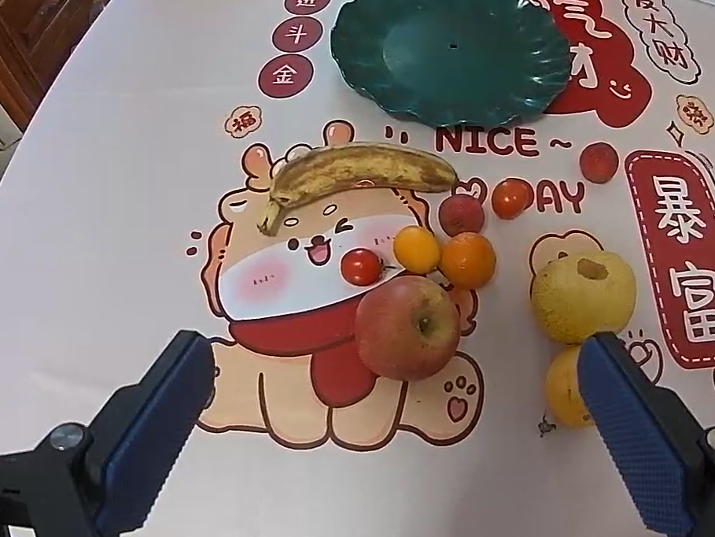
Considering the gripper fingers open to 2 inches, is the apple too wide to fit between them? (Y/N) Y.
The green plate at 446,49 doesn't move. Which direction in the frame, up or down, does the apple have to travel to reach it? Up.
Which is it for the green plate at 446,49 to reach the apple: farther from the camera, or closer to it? Closer.
